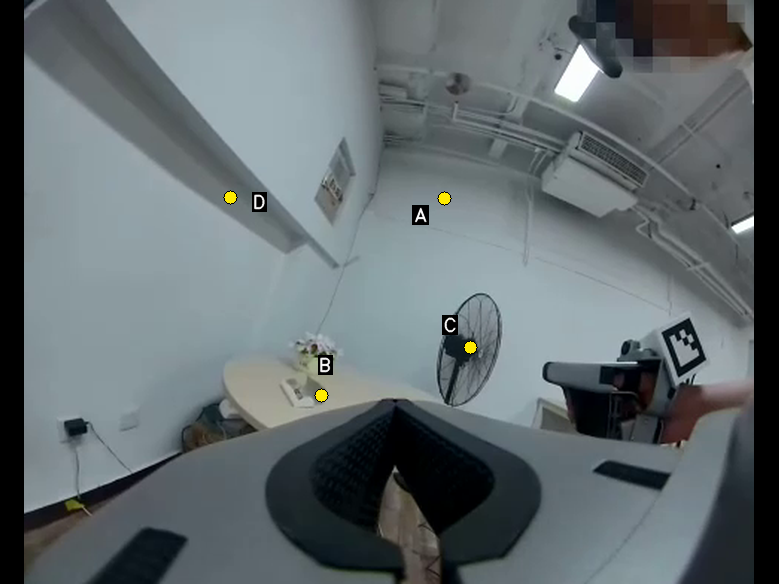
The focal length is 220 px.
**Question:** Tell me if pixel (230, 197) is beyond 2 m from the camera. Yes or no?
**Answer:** no

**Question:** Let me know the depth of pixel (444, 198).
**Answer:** about 2.30 m

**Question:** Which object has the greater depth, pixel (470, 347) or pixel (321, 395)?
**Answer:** pixel (470, 347)

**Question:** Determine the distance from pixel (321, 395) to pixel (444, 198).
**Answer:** about 2.29 m

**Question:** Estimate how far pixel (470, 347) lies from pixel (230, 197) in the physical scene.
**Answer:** about 1.63 m

